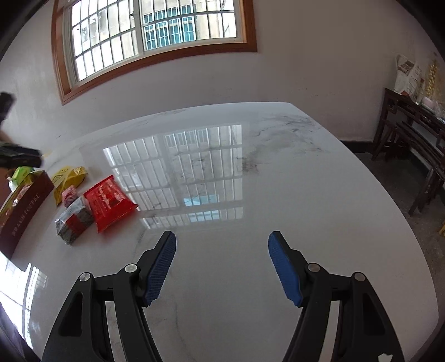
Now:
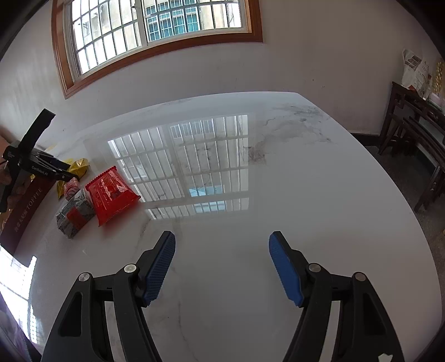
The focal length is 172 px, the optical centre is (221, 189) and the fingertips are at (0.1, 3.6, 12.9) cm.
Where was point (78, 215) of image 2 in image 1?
[77, 221]
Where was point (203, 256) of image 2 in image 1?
[198, 262]
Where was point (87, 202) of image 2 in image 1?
[86, 209]
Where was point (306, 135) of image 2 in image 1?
[297, 144]
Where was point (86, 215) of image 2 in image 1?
[85, 222]
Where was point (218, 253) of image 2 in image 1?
[214, 259]
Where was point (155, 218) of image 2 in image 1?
[149, 228]
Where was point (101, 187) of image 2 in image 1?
[99, 195]
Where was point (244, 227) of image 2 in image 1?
[238, 235]
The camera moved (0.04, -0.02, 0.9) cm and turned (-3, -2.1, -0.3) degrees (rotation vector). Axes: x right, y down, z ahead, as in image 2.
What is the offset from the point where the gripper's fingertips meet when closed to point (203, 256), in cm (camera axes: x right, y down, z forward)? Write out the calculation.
In image 1: (198, 262)
Lens distortion: small
With the camera's turn undone = (198, 262) rotated by (3, 2.1, 0.3) degrees = (204, 251)
Parallax in y = 251 − 256 = -5 px, too small to triangulate
Depth by eye ≈ 13.5 cm
Right of the camera ≈ -1.5 cm
Down from the camera ≈ 5.6 cm
From the fingertips = (right, down, depth) − fingertips = (-1.5, 5.6, 13.5) − (0.1, 3.6, 12.9) = (-1.6, 2.0, 0.6) cm
Would the fingertips close on that exact spot? no
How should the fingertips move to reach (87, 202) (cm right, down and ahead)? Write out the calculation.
In image 1: (86, 209)
Lens distortion: too large to triangulate
Depth by eye ≈ 16.5 cm
Right of the camera ≈ -16.6 cm
Down from the camera ≈ 1.6 cm
From the fingertips = (right, down, depth) − fingertips = (-16.6, 1.6, 16.5) − (0.1, 3.6, 12.9) = (-16.7, -2.0, 3.6) cm
Would the fingertips close on that exact spot? no
